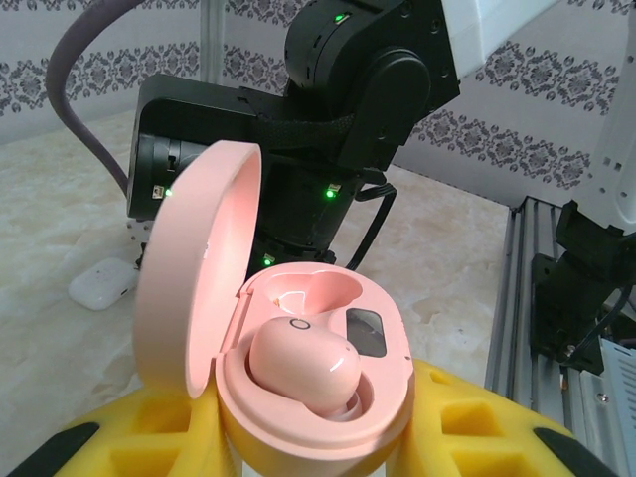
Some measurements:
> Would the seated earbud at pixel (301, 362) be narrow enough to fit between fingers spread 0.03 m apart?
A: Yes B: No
A
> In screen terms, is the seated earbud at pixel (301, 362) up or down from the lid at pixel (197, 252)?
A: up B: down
B
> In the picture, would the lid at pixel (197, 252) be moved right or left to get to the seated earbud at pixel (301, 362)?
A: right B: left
A
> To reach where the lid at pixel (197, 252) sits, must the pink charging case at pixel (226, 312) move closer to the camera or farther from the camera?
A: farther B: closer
B
